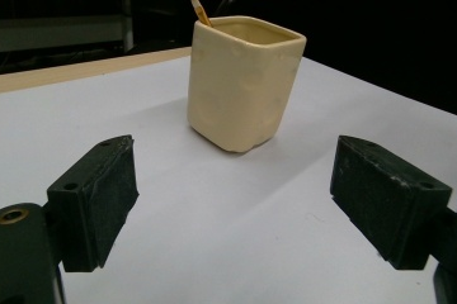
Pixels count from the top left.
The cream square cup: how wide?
roughly 0.096 meters
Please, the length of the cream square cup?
0.136 meters, roughly.
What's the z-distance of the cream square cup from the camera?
0.212 meters from the camera.
